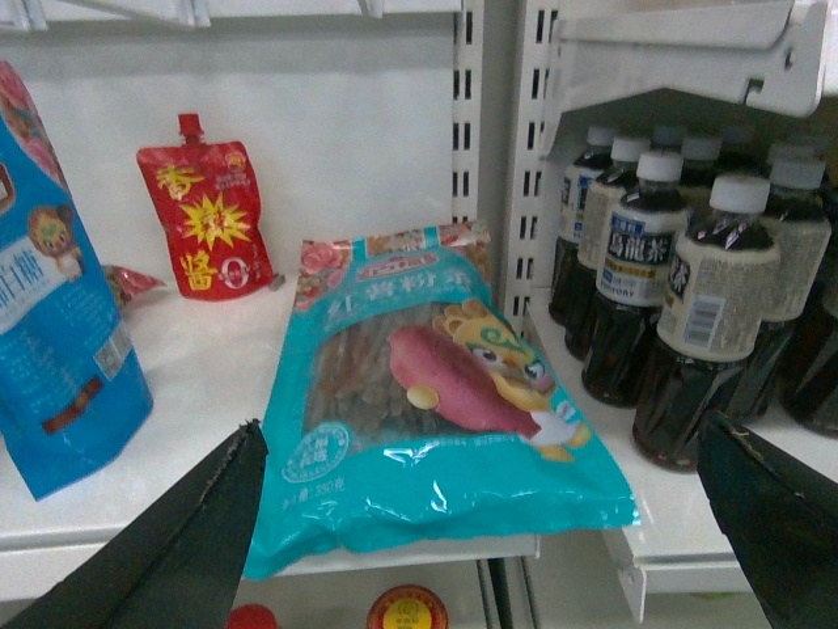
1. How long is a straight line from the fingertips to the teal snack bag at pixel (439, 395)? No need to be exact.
The fingertips are 9 in from the teal snack bag at pixel (439, 395).
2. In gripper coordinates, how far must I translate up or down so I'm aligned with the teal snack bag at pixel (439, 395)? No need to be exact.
The up/down move of the end effector in its own frame that lines it up with the teal snack bag at pixel (439, 395) is 5 in down.
